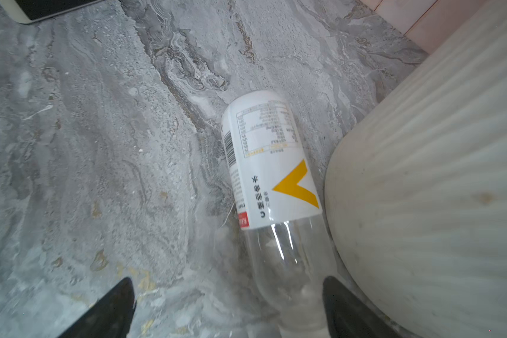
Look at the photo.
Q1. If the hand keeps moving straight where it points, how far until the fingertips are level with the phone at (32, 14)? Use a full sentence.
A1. In the pointing direction, the distance still to close between the jaws and the phone at (32, 14) is 228 mm.

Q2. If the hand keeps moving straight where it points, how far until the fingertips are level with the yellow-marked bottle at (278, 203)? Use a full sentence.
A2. In the pointing direction, the distance still to close between the jaws and the yellow-marked bottle at (278, 203) is 52 mm.

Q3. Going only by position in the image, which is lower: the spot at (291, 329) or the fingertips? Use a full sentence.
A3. In the image, the spot at (291, 329) appears lower than the fingertips.

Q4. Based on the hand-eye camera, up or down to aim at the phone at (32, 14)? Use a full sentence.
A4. In the camera picture, the vertical way to aim at the phone at (32, 14) is up.

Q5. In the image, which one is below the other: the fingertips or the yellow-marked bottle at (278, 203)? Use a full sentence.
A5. In the image, the fingertips are below the yellow-marked bottle at (278, 203).

